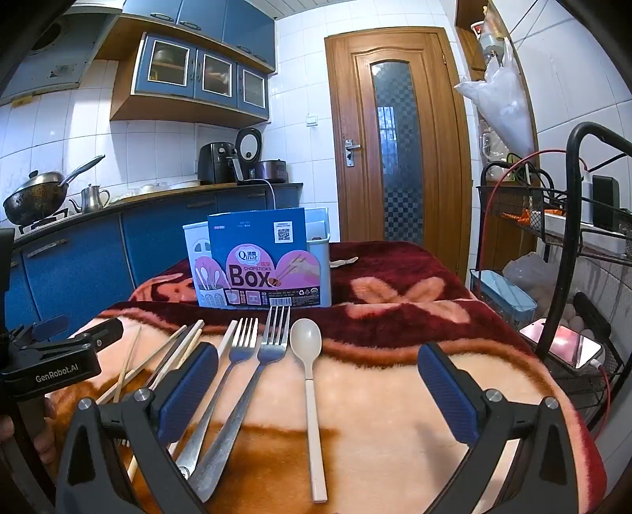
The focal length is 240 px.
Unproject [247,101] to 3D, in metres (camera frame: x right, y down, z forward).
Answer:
(-0.461, -1.151, 1.265)

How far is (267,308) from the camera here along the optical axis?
28.8 centimetres

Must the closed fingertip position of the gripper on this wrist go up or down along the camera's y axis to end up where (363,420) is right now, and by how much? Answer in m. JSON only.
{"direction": "down", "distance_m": 0.055}

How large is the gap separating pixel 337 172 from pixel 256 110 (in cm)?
73.9

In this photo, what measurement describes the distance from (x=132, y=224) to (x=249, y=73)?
136.5cm

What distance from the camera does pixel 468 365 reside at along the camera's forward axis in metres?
0.160

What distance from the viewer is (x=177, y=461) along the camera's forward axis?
0.307 ft

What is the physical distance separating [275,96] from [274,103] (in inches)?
2.33

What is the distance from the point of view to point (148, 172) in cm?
103.7

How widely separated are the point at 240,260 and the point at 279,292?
0.059 metres

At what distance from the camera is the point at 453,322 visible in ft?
0.730

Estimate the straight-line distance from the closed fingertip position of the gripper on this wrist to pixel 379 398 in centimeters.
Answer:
6.7

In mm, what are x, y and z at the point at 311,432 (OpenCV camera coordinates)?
(-3, 92, 120)

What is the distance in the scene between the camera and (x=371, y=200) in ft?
4.763

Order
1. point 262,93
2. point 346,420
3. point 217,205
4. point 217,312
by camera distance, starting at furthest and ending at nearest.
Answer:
1. point 262,93
2. point 217,205
3. point 217,312
4. point 346,420

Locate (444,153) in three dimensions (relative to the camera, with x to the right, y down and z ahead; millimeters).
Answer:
(768, -723, 1173)

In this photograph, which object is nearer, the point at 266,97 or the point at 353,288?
the point at 353,288

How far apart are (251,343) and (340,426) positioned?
0.121 meters

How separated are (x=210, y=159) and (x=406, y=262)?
47.96 inches

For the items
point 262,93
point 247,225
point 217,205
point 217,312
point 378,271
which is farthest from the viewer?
point 262,93

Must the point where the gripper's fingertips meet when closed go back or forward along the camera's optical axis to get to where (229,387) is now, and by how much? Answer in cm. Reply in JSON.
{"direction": "forward", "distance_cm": 3.5}

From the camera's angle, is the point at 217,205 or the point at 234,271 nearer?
the point at 234,271

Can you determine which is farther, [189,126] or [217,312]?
[189,126]

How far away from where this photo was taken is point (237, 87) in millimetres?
1149

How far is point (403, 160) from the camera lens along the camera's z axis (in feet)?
4.232

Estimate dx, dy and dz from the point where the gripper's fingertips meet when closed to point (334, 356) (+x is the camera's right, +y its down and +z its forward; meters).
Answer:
(0.014, 0.032, 0.067)

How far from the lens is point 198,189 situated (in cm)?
84.8
